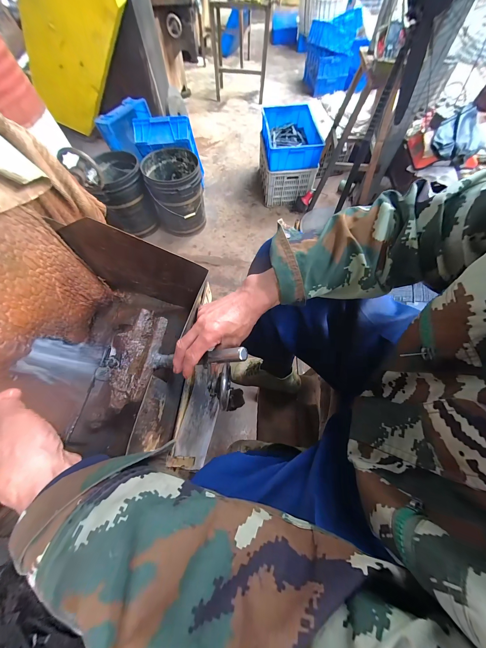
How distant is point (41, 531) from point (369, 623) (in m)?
0.22

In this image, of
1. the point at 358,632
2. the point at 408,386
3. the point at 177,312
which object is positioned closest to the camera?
the point at 358,632

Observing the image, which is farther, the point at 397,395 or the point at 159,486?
the point at 397,395

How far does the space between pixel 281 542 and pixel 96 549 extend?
0.13 metres

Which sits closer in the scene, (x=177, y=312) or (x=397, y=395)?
(x=397, y=395)

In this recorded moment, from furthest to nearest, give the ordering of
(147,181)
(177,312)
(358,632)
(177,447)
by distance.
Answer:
(147,181) > (177,312) > (177,447) > (358,632)

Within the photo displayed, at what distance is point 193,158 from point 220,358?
5.719 feet

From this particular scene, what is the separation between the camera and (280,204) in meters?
1.84

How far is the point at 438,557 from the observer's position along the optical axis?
135 millimetres

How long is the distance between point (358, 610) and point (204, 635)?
0.09 meters

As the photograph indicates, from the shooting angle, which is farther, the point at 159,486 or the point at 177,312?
the point at 177,312

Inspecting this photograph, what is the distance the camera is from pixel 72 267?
48.3 centimetres

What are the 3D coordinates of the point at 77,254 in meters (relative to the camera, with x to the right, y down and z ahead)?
(-0.362, -0.153, 0.494)

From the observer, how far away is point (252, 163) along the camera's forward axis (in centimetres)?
221.5

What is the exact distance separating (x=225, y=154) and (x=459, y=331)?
2.69m

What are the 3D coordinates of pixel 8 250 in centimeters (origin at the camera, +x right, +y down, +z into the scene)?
(-38.3, -12.0, 36.8)

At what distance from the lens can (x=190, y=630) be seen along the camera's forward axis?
132mm

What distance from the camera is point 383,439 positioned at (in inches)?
10.43

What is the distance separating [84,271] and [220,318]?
1.311 feet

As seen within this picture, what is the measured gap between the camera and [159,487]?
7.56 inches

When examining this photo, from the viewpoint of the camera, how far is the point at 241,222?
1801mm

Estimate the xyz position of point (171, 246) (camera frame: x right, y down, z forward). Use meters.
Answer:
(-0.554, -0.601, 1.739)

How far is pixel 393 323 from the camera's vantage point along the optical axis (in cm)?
36.4
